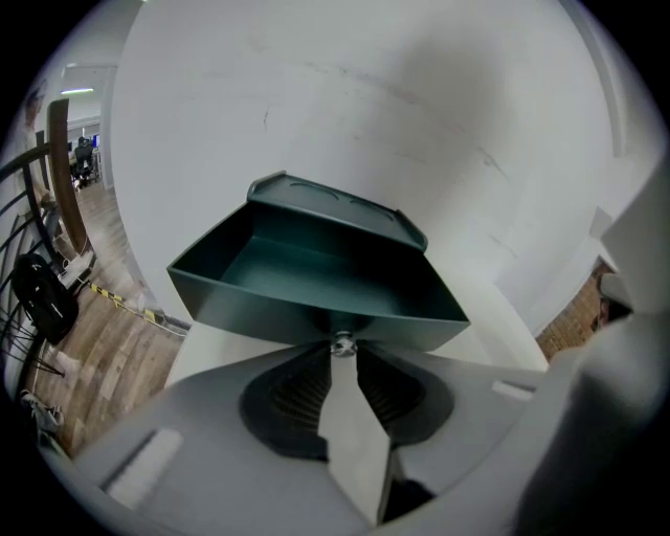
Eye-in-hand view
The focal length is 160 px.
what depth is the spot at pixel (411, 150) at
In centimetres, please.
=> Looks like 23.6 centimetres.
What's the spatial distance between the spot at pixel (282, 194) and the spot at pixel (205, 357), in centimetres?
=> They're about 22.3 centimetres apart.
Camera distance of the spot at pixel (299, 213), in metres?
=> Estimated at 0.173 metres.
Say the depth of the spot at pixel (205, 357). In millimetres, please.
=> It's about 139 millimetres away.
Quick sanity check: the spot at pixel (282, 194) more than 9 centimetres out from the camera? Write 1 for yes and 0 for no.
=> 1
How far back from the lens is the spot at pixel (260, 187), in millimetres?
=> Depth: 171 millimetres.
